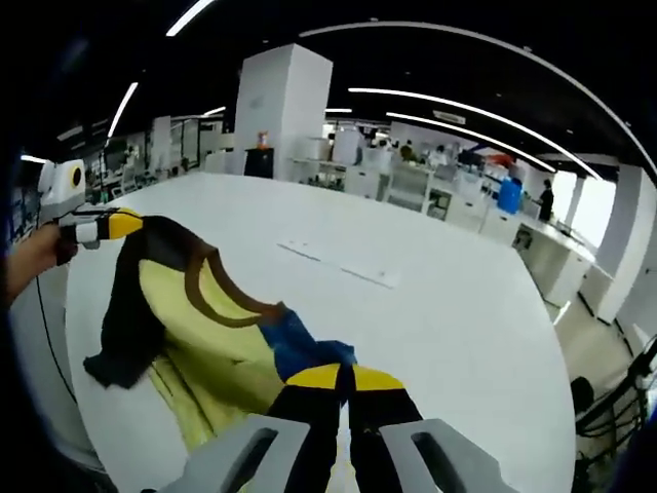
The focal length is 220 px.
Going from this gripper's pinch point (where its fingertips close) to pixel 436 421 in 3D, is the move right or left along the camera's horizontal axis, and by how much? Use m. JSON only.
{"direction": "right", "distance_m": 0.021}

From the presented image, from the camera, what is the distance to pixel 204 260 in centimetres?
22.1

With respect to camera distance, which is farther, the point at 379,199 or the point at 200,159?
the point at 200,159

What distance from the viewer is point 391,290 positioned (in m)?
0.413

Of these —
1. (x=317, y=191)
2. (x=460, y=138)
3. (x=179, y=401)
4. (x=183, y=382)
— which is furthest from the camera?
(x=460, y=138)

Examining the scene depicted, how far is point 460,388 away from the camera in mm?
235

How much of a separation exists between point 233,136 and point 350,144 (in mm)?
1848

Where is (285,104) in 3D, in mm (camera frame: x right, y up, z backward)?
(-670, 1950, -2102)

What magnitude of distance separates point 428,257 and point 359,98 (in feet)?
19.174

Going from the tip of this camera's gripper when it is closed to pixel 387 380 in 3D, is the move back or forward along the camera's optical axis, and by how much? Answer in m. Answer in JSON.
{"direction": "back", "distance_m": 0.043}

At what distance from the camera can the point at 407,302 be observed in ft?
1.271

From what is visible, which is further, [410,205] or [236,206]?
[410,205]

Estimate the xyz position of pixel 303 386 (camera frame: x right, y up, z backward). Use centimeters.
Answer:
(-1.5, -5.1, -7.9)

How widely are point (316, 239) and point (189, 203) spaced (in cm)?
61.2

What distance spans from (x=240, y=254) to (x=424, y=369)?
424mm

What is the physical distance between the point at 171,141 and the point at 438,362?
20.595 ft

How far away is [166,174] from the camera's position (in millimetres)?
3523

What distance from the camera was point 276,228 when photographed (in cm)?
58.6

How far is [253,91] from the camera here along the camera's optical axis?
6.973ft

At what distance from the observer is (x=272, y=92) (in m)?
2.045

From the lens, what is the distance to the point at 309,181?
2.879 m

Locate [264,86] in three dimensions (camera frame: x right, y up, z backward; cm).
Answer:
(-99.9, 231.3, -203.8)

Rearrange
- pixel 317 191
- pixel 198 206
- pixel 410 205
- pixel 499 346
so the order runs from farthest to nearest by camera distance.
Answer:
pixel 410 205
pixel 317 191
pixel 198 206
pixel 499 346

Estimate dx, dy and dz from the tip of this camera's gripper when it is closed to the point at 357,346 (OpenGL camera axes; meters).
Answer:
(0.013, -0.063, -0.163)

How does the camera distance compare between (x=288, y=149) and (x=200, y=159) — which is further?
(x=200, y=159)

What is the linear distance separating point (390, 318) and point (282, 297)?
184mm

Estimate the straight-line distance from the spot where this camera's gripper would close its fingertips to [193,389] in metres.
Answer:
0.206
